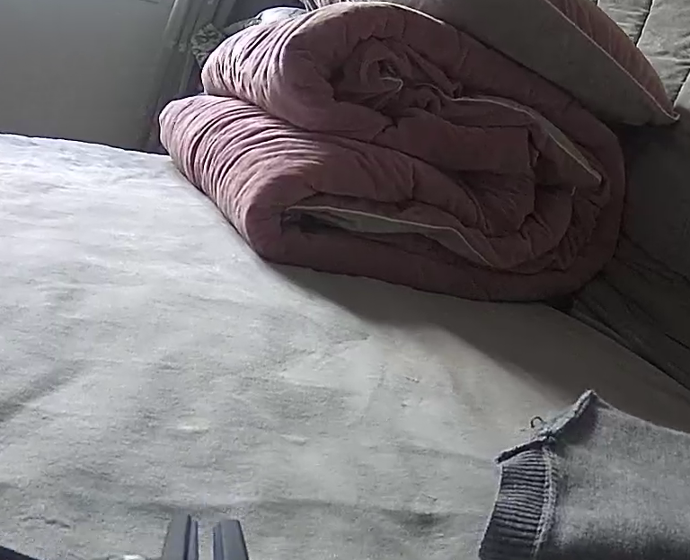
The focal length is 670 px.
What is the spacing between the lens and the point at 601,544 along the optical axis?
0.241 m

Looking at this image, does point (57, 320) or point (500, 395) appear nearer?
point (57, 320)

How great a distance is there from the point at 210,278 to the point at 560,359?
33.5 cm

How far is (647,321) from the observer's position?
30.04 inches

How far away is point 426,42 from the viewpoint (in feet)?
2.403

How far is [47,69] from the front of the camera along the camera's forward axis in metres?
2.008

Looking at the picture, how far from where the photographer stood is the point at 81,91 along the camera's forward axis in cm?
206.2

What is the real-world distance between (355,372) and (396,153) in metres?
0.359

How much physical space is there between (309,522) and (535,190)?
0.657 meters

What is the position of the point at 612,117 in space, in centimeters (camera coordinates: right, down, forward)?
(37.0, -22.7, 84.5)

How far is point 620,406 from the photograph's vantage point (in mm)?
545

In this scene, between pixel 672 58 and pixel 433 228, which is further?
pixel 672 58

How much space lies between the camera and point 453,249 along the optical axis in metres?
0.767

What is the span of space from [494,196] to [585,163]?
137 millimetres

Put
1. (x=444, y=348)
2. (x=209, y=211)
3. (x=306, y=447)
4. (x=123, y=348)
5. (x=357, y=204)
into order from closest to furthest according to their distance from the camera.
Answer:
(x=306, y=447) → (x=123, y=348) → (x=444, y=348) → (x=357, y=204) → (x=209, y=211)

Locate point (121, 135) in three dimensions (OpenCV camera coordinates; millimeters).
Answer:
(-731, -505, 2134)

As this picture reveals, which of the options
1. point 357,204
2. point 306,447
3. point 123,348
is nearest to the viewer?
point 306,447

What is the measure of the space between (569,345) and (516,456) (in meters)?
0.411

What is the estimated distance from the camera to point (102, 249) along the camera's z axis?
0.549 meters

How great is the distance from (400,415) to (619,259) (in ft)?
1.968

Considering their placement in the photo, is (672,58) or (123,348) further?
(672,58)

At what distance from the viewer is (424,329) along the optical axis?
574mm

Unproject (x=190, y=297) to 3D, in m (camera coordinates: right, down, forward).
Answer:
(-0.110, 0.012, 0.472)
